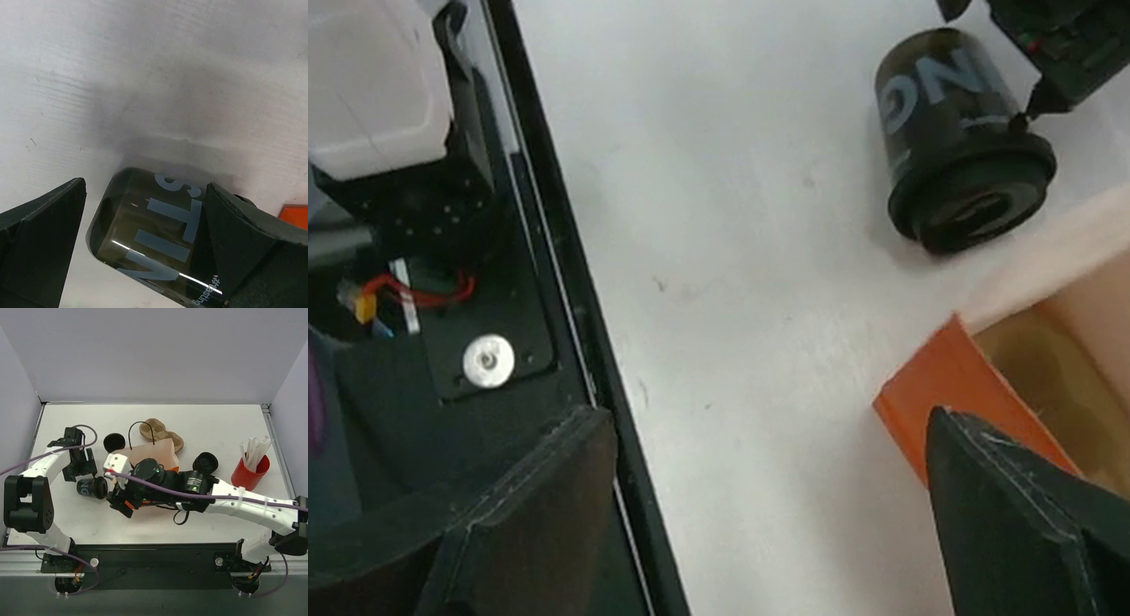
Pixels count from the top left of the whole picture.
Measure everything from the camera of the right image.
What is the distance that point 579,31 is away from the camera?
19.65 inches

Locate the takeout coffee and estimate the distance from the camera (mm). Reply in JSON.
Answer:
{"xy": [946, 138], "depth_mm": 378}

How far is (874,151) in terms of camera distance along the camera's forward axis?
0.47m

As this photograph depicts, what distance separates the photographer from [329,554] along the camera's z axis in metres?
0.08

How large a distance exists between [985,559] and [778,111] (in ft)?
1.30

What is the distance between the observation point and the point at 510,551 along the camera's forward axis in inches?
3.85

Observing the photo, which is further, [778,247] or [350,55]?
[778,247]

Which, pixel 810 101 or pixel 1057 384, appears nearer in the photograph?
pixel 1057 384

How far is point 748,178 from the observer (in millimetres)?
467

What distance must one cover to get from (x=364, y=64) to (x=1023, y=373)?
32.0 cm

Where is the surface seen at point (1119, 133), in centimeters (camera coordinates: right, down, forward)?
(24.2, -10.6, 45.6)

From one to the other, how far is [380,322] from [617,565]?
193mm

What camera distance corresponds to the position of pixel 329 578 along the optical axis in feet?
0.22

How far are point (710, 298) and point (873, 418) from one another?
0.372 feet

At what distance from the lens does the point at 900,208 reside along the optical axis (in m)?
0.41

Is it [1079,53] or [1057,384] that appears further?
[1057,384]

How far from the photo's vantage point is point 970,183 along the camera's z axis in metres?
0.38

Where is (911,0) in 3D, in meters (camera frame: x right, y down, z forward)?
(0.122, -0.194, 0.486)
